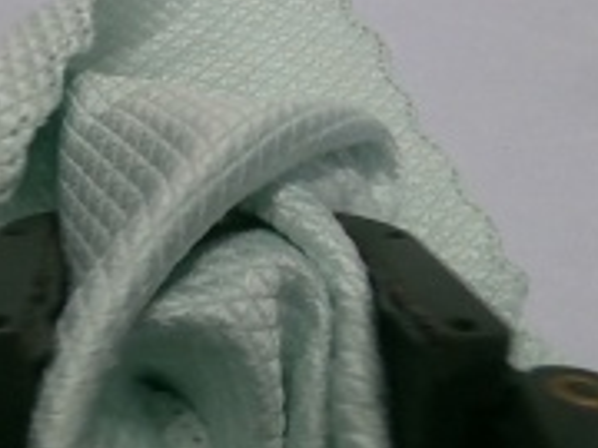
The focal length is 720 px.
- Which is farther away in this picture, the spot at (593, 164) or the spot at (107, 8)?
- the spot at (593, 164)
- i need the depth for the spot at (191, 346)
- about 7.9 centimeters
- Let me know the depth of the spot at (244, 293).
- about 8.0 centimeters
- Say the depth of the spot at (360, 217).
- about 9.9 centimeters
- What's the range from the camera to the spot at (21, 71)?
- about 9.5 centimeters
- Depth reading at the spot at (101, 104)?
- about 9.2 centimeters
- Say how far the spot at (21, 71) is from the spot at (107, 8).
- about 1.8 centimeters
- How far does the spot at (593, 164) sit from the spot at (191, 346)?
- about 9.2 centimeters
